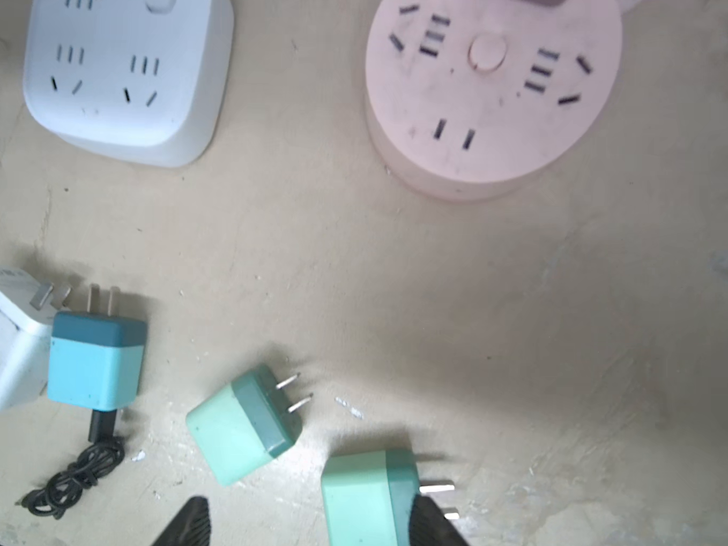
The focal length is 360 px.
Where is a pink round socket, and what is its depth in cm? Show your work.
Location: (493, 76)
Endpoints: (366, 100), (606, 100)
Apparent size = 606 - 366 = 240 px
True size ~ 9.4 cm
Distance = focal length * true size / apparent size = 360 * 9.4 / 240 = 14.1 cm
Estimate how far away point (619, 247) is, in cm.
16.9
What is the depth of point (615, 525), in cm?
17.4
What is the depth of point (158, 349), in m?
0.21
